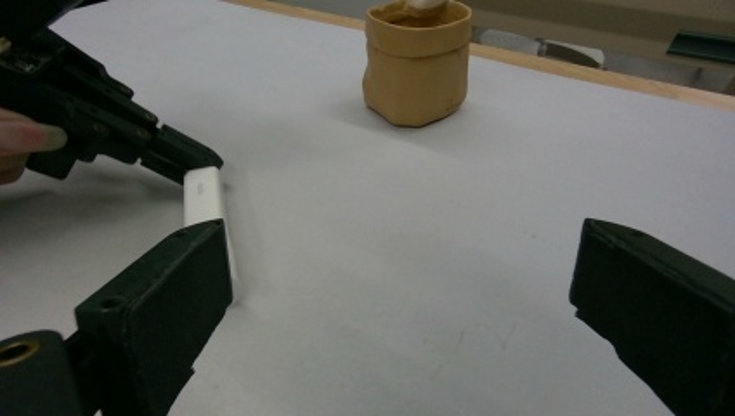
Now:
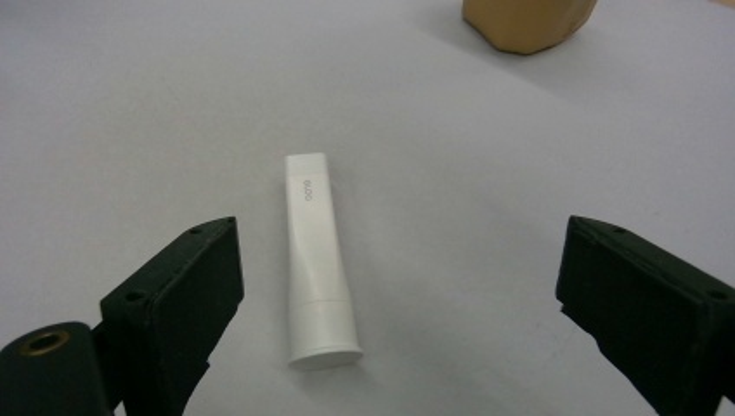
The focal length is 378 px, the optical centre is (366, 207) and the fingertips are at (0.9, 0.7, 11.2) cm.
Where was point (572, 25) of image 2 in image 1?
[451, 100]
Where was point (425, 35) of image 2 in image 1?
[332, 120]
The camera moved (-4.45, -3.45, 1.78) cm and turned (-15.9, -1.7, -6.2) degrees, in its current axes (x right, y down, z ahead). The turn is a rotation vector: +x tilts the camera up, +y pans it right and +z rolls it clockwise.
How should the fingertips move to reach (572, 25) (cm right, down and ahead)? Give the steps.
Match in image 1: (451, 100)
Lens distortion: small
Without the rotation = (451, 100) rotated by (15.9, 1.7, 6.2) degrees = (493, -15)
Shift in x = 493 - 572 = -79 px
Pixels from centre = 493 - 366 = 127 px
Depth = (focal length · move right - pixels from centre · move ahead) / shift = (378 · (-4.45) - 127 · 1.78) / (-79) = (-1682.1 - 226.06) / (-79) = -1908.16 / (-79) = 24.2 cm
Right of the camera ≈ 13.3 cm
Down from the camera ≈ -11.8 cm
Offset = (right, down, depth) - fingertips = (13.3, -11.8, 24.2) - (0.9, 0.7, 11.2) = (12.4, -12.5, 13.0) cm
Between the fingers? no
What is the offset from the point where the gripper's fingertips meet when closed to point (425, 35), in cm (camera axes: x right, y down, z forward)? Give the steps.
Match in image 1: (332, 120)
Lens distortion: small
Without the rotation = (332, 120) rotated by (15.9, 1.7, 6.2) degrees = (357, -4)
Shift in x = 357 - 425 = -68 px
Pixels from centre = 357 - 366 = -9 px
Depth = (focal length · move right - pixels from centre · move ahead) / shift = (378 · (-4.45) - (-9) · 1.78) / (-68) = (-1682.1 - (-16.02)) / (-68) = -1666.08 / (-68) = 24.5 cm
Right of the camera = (x - centre x) · depth / focal length = (425 - 366) · 24.5 / 378 = 3.8 cm
Down from the camera = (y - centre y) · depth / focal length = (35 - 207) · 24.5 / 378 = -11.1 cm
Offset = (right, down, depth) - fingertips = (3.8, -11.1, 24.5) - (0.9, 0.7, 11.2) = (2.9, -11.8, 13.3) cm
Between the fingers? no
